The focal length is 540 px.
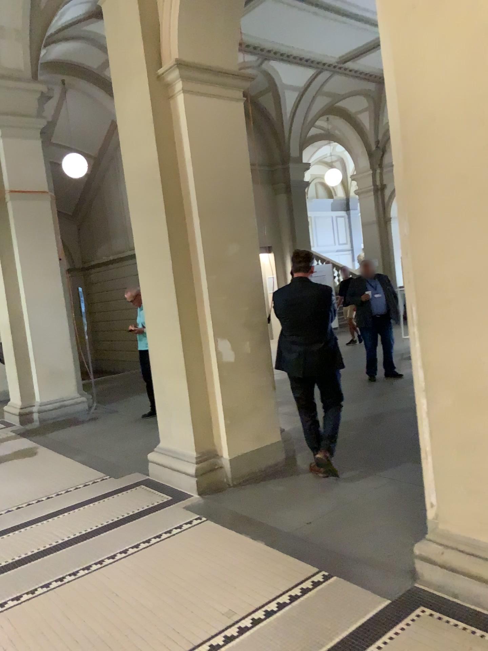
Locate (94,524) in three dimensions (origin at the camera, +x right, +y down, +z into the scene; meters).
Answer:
(-1.05, 1.39, 3.76)

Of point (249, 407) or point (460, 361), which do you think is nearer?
point (460, 361)

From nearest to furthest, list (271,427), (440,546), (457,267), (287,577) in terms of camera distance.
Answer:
(457,267), (440,546), (287,577), (271,427)

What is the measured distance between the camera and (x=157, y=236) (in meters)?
4.32

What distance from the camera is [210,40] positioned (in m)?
4.18

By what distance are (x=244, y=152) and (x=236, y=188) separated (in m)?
0.31

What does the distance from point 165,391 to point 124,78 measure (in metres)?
2.49

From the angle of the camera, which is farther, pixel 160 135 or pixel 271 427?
pixel 271 427

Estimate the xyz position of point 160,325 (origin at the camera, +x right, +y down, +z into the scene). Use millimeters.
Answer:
(-683, 15, 4363)

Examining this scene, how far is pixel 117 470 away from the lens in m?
4.93

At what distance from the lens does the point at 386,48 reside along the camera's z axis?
2656 millimetres

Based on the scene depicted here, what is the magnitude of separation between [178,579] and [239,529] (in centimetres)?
63

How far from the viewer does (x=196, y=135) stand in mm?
4141

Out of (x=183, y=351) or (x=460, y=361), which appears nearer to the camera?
(x=460, y=361)

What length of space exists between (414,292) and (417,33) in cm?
114

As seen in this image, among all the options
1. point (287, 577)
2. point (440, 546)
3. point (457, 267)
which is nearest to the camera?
point (457, 267)

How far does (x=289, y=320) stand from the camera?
4031mm

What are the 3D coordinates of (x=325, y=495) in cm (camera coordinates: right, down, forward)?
(57, 121, 381)

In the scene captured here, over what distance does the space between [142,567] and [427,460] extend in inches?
67.0

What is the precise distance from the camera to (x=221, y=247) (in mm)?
4258

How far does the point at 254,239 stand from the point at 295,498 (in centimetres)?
206

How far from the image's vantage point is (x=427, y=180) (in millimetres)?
2389

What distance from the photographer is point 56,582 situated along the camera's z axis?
302 cm
